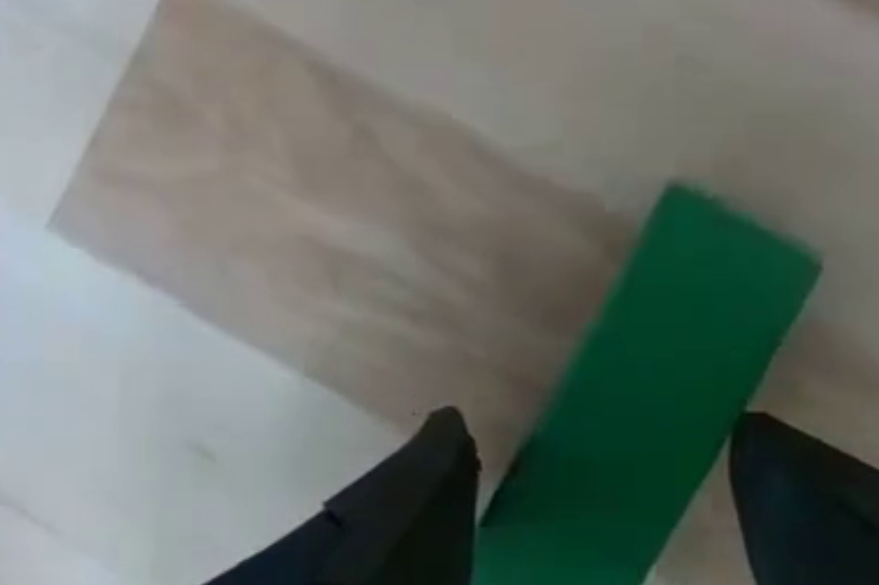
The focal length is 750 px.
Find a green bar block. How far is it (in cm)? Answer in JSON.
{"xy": [648, 446], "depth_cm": 10.3}
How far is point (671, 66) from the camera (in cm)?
11.4
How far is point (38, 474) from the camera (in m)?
0.122
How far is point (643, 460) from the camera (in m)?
0.104
